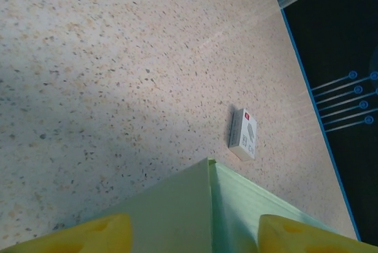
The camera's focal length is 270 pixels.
The overall length of the small white tag seen at (243, 133) works out to 60 millimeters.
From the lens, the small white tag seen at (243, 133) is about 303 millimeters away.
